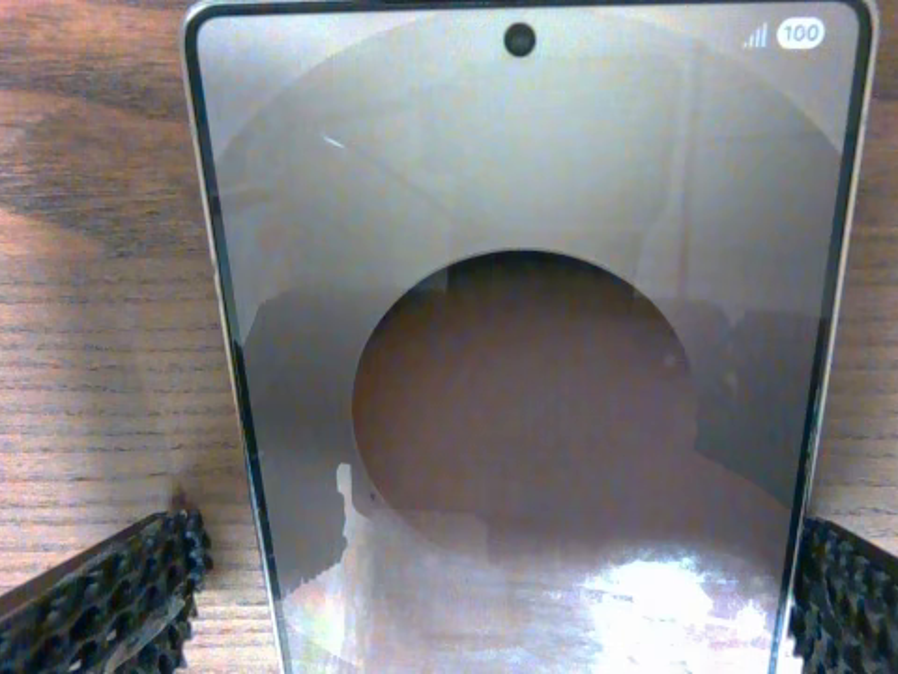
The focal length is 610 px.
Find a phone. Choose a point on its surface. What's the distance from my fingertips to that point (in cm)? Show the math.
Where the fingertips would meet: at (503, 553), depth ≈ 9.5 cm
Phone: at (528, 184), depth ≈ 7.0 cm
Ahead = object depth − fingertip depth = 7.0 − 9.5 = -2.5 cm
Right of the fingertips ≈ 0.3 cm
Down from the fingertips ≈ -5.1 cm
Straight-line distance = √(ahead² + right² + down²) = √((-2.5)² + 0.3² + (-5.1)²) = 5.7 cm
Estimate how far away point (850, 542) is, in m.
0.08
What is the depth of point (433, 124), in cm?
6.8
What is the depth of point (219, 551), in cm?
9.7
